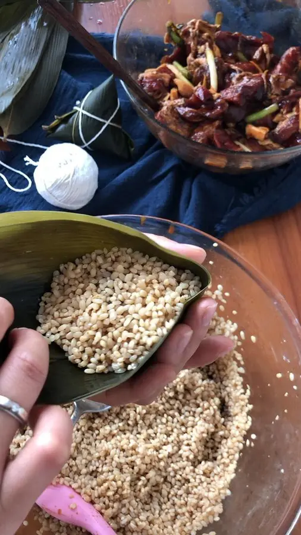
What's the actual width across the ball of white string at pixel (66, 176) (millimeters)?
59 mm
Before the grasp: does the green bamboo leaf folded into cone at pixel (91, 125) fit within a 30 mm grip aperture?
Nope
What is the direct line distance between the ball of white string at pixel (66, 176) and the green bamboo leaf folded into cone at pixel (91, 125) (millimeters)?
68 mm
